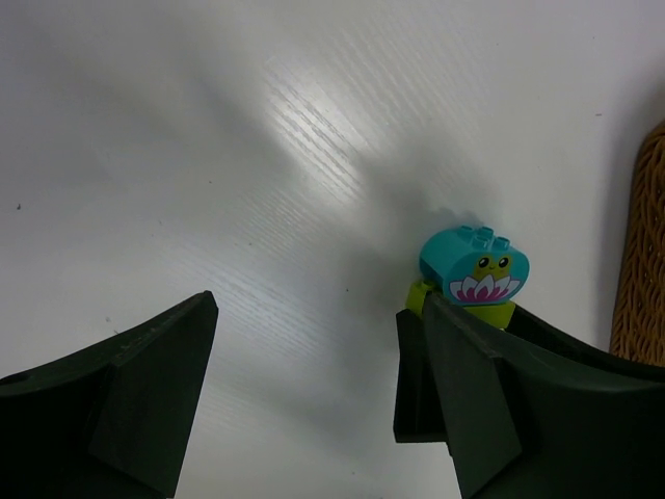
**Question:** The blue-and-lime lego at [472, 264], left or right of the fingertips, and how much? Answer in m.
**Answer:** Right 0.085 m.

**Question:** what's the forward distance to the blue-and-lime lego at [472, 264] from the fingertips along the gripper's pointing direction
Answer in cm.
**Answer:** 6.2 cm.

